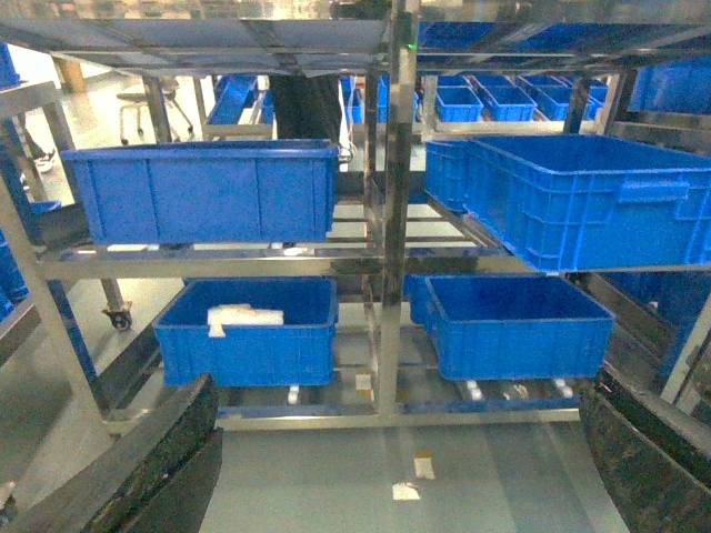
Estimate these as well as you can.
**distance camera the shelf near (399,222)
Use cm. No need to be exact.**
77 centimetres

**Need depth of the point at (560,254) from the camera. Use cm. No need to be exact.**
71 centimetres

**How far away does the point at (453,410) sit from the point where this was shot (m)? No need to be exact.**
1.06 metres

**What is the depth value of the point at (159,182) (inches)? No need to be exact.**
32 inches

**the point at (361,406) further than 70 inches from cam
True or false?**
False

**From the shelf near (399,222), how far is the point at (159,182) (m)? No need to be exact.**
0.43 metres

